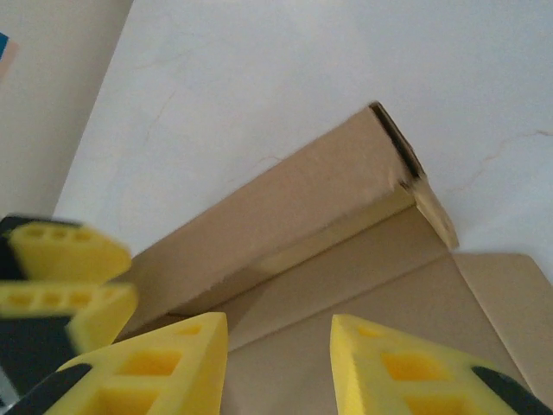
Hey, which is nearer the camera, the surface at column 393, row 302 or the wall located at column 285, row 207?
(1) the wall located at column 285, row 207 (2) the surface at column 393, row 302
(1)

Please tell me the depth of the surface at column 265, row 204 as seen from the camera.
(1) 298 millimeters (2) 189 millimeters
(2)

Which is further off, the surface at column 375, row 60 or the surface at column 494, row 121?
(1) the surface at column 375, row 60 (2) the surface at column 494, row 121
(1)

